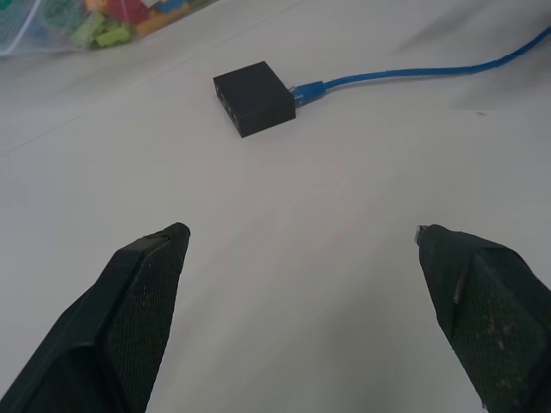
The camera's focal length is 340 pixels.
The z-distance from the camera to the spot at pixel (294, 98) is 25.1 cm.
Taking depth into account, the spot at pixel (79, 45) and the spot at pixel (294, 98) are 29.0 cm apart.
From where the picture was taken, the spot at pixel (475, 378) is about 7.2 cm away.
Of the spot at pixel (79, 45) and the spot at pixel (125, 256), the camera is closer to the spot at pixel (125, 256).
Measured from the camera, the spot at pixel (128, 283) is 6.6 cm away.
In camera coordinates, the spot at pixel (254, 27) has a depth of 36.9 cm.
